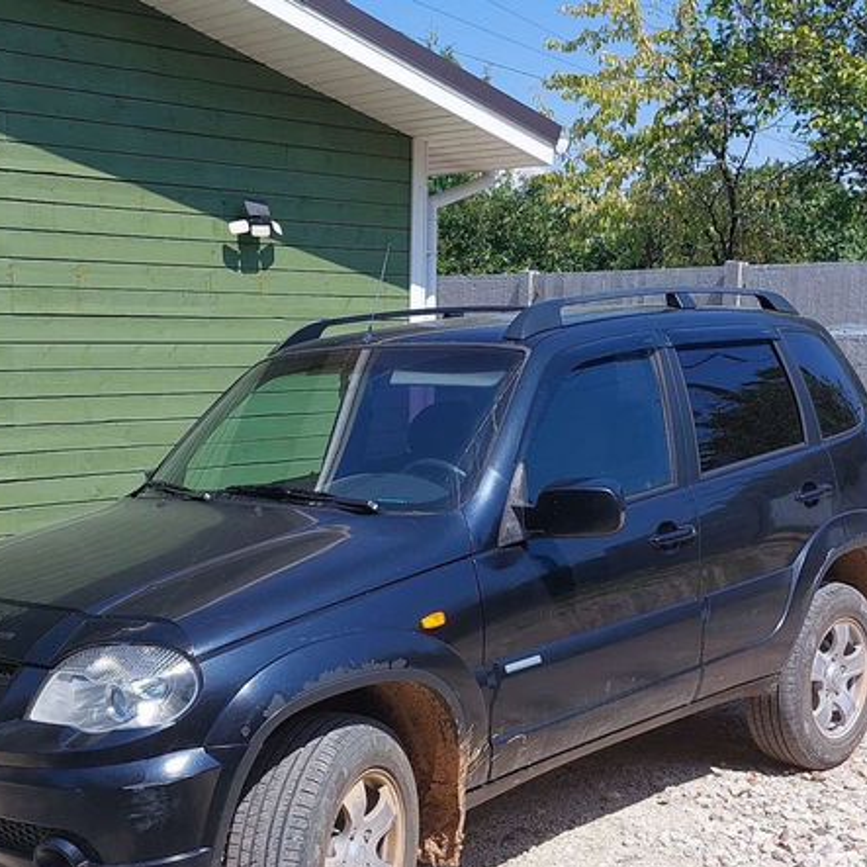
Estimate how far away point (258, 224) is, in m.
7.477
